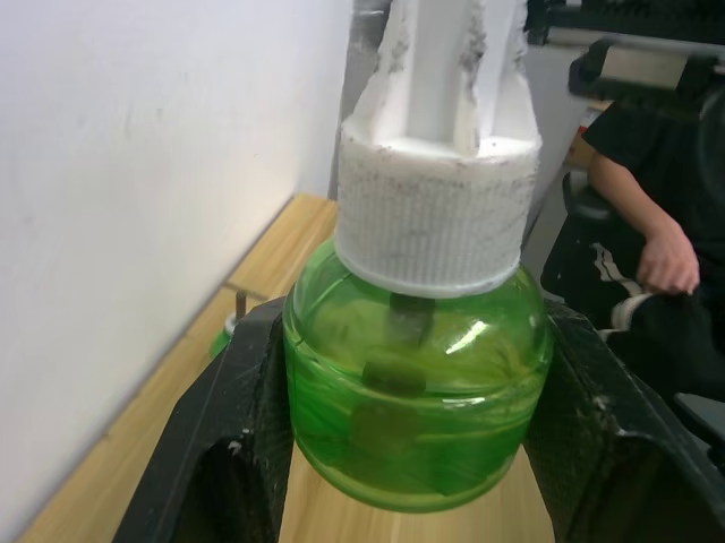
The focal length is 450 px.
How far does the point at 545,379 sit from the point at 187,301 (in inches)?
13.57

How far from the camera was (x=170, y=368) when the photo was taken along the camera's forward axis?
0.336 m

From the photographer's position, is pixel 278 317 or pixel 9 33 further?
pixel 9 33

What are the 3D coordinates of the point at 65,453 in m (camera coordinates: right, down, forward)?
(-0.180, 0.109, 0.265)

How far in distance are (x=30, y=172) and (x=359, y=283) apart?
199mm

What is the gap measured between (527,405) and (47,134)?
8.83 inches

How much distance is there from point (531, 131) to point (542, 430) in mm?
48

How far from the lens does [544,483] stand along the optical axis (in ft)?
0.238

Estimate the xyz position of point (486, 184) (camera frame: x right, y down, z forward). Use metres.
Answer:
(0.015, -0.011, 0.054)

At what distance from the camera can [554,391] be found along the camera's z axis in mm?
69

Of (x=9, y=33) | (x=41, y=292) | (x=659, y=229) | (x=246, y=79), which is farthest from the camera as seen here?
(x=659, y=229)

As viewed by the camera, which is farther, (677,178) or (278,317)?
(677,178)

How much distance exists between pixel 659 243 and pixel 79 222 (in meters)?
0.941

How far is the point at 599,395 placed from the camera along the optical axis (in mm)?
61

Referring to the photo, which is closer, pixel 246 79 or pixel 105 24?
pixel 105 24

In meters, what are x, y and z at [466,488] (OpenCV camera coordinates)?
(0.017, 0.035, 0.072)

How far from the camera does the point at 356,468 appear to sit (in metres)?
0.071

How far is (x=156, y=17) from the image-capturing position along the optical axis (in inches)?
9.51

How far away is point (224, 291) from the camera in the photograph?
1.368 feet

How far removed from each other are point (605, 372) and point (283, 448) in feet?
0.166

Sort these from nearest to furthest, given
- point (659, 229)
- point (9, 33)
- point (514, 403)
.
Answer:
point (514, 403)
point (9, 33)
point (659, 229)

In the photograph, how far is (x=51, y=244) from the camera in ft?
0.703

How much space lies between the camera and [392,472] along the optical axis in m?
0.070
